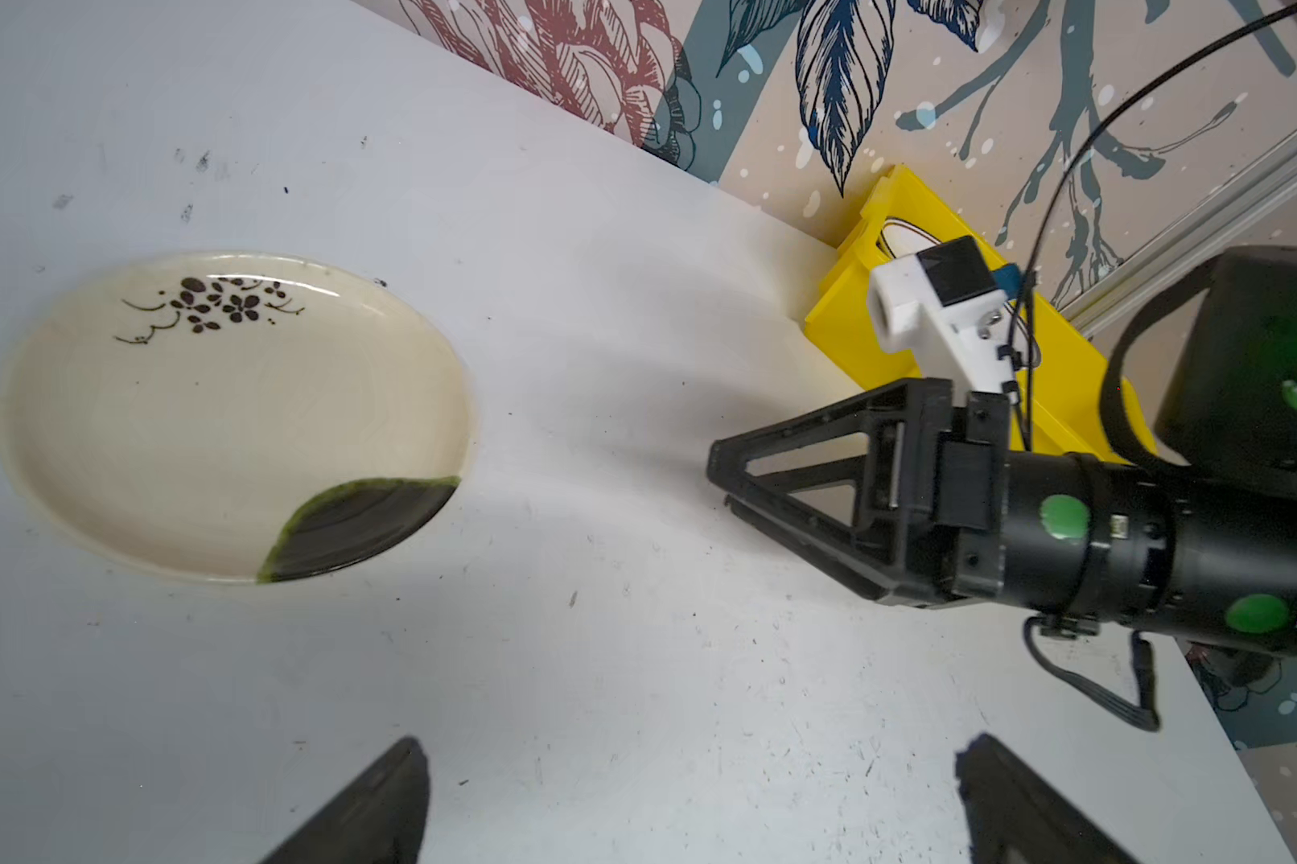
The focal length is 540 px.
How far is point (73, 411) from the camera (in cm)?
20.1
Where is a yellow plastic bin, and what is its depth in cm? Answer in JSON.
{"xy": [1078, 365], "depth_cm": 61.9}
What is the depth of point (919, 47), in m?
0.502
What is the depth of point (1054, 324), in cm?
60.7
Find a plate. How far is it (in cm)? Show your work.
Pixel: (231, 421)
Edge pixels: (230, 580), (236, 254)
Size in pixels = √((236 - 230)² + (580 - 254)²) = 326 px
Real size ≈ 14.2 cm
Distance = focal length × real size / size in pixels = 540 × 14.2 / 326 = 23.5 cm
